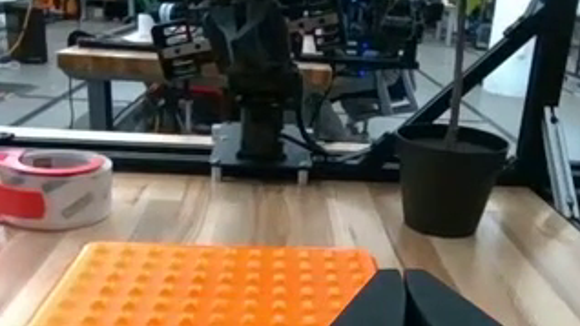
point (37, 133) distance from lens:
861 mm
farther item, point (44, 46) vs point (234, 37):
Point (44, 46)
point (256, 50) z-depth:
628 mm
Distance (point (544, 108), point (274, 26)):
381 mm
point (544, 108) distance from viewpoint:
752 mm
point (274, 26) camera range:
618 mm
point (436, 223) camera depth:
613 mm
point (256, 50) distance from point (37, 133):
397 mm
